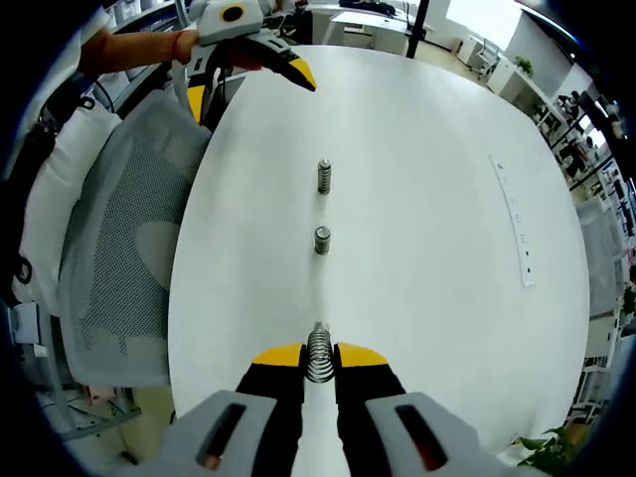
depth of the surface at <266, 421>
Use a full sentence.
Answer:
The distance between the lens and the surface at <266, 421> is 4.4 cm.
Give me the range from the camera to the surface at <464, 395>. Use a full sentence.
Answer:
From the lens, the surface at <464, 395> is about 19.3 cm away.
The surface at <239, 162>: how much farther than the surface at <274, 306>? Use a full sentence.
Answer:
Subtracting the depth of the surface at <274, 306> from that of the surface at <239, 162> gives 5.8 cm.
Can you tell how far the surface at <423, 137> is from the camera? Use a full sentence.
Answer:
From the lens, the surface at <423, 137> is about 31.6 cm away.
